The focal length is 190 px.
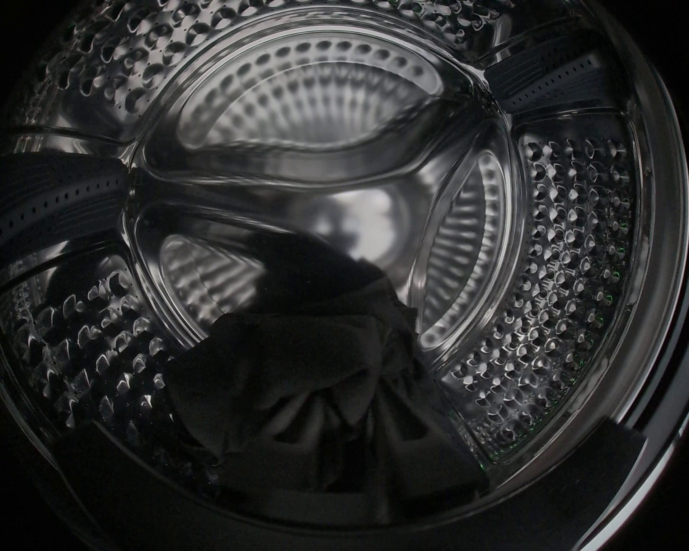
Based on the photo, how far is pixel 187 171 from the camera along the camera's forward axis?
0.426ft

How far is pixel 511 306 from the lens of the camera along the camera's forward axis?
0.210 meters

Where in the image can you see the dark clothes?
[309,387]

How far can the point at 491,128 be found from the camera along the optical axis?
153 mm

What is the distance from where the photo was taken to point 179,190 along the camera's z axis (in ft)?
0.436
